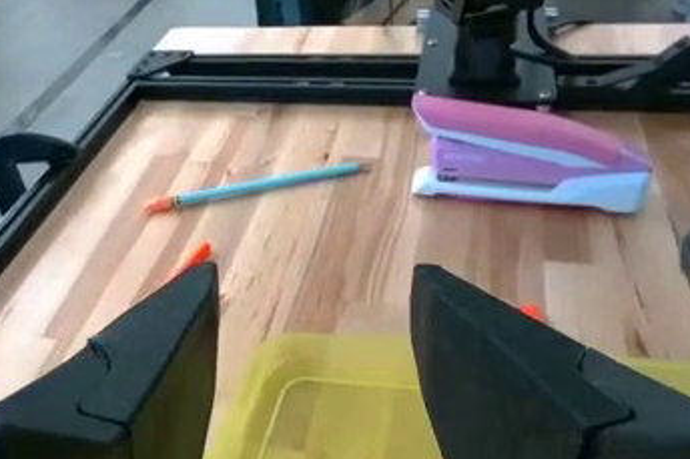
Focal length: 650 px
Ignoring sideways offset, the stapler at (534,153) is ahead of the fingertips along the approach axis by 35.4 cm.
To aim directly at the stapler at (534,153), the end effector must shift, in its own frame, down.
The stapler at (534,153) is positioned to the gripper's right.
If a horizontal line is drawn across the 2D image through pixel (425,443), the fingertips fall above it.
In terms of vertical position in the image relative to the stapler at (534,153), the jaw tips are further down.
